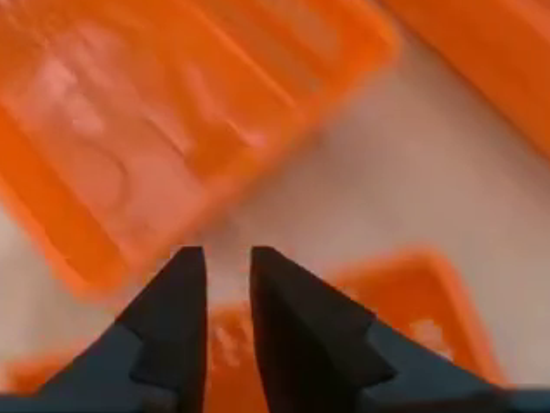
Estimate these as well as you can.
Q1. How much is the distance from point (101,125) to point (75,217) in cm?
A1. 4.1

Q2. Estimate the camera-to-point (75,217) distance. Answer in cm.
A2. 18.2

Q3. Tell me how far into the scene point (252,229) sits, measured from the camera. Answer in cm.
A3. 20.0

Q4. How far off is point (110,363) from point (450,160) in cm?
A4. 17.6

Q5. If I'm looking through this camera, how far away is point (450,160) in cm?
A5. 21.3

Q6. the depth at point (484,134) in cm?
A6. 21.7

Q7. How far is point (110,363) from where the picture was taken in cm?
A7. 6.0

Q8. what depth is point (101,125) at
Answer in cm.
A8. 20.4

